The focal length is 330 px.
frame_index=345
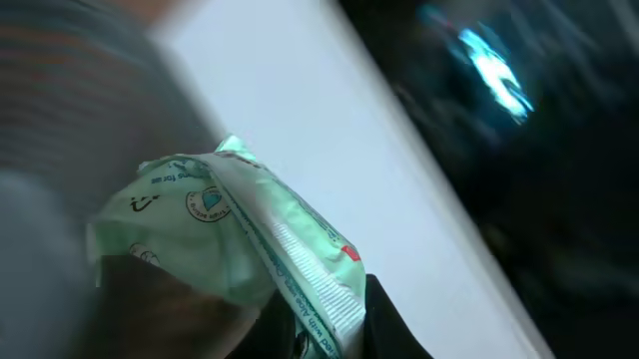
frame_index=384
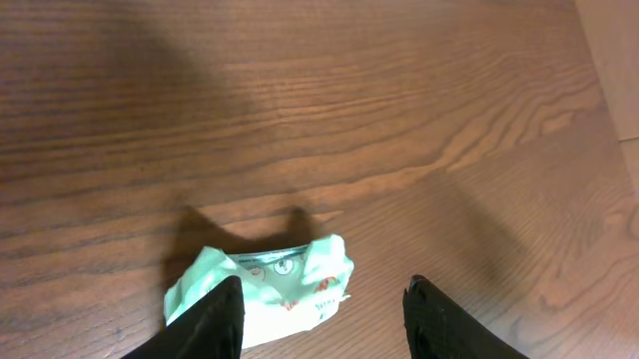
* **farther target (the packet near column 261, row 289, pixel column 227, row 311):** The packet near column 261, row 289
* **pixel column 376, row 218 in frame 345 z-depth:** 21.7 inches
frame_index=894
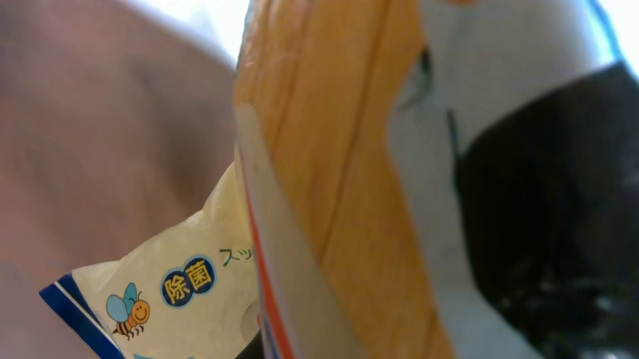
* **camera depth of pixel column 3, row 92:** 12.4 inches
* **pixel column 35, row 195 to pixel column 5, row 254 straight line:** 2.2 inches
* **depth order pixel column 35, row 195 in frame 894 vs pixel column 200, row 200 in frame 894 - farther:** Pixel column 200, row 200 in frame 894
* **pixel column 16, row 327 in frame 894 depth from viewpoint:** 10.4 inches
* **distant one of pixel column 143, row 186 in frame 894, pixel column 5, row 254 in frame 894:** Pixel column 143, row 186 in frame 894
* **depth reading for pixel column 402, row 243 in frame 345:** 22.1 inches
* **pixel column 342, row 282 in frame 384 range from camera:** 8.0 inches
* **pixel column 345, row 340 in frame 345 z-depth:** 2.5 inches
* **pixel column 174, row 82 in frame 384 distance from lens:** 8.2 inches
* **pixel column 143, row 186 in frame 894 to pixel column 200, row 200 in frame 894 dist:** 2.6 inches
